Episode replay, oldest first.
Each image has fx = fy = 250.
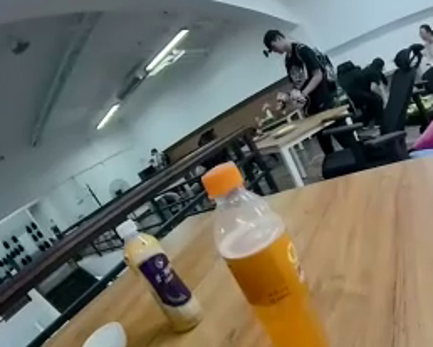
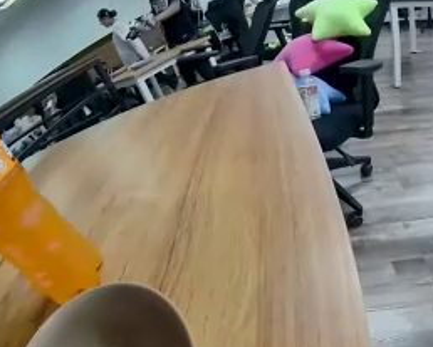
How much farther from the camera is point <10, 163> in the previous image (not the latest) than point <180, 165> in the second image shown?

5.26m

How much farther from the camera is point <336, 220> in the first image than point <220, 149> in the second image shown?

0.19m

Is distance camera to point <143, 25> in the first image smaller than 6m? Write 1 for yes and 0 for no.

1

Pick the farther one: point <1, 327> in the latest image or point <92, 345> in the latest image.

Point <1, 327> in the latest image

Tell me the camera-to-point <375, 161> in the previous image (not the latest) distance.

Roughly 1.57m

